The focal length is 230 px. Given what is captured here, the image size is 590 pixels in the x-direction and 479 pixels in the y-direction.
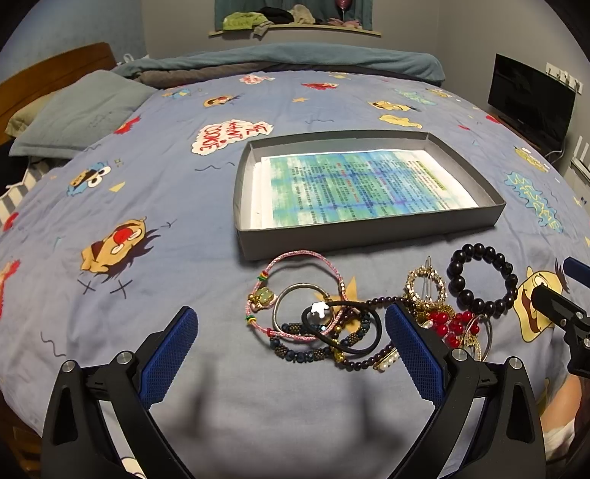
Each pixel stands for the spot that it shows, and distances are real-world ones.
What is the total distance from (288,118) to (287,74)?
0.64 meters

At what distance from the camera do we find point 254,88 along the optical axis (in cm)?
66.2

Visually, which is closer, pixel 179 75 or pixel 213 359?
pixel 213 359

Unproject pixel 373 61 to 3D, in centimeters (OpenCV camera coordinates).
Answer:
(40.1, -90.3, 88.6)

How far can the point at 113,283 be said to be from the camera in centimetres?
17.2

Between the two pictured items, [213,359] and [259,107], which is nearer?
[213,359]

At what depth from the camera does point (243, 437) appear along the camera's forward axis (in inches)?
4.38

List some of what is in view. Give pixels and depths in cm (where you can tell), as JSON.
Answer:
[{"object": "black hair tie", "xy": [341, 324]}, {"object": "silver bangle", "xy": [292, 294]}, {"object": "grey pillow", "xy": [84, 113]}, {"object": "pink cord bracelet", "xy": [303, 256]}, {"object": "printed sheet", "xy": [361, 188], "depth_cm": 26.7}, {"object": "shallow grey box", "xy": [368, 235], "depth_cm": 19.1}]

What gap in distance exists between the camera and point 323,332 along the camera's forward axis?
0.15m

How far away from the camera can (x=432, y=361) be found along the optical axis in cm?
6.3

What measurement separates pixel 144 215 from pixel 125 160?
0.23 m

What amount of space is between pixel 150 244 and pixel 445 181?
377mm

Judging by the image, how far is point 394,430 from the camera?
111 mm

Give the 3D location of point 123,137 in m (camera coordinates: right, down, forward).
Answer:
(-0.441, -0.265, 0.440)

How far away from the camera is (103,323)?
148mm

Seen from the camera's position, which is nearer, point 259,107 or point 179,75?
point 259,107

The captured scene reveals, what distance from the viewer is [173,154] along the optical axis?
1.167 ft

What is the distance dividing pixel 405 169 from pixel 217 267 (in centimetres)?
27.1
